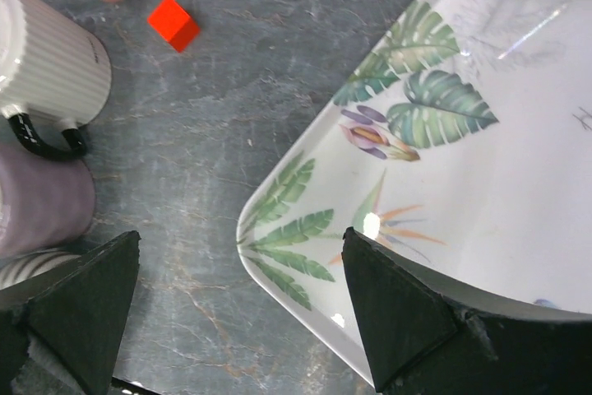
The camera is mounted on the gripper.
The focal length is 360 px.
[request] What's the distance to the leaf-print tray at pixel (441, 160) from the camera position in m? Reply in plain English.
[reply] It's about 0.248 m away.
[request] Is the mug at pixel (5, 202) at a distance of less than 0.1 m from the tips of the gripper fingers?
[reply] No.
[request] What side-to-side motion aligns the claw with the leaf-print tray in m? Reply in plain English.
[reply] My estimate is 0.140 m right.
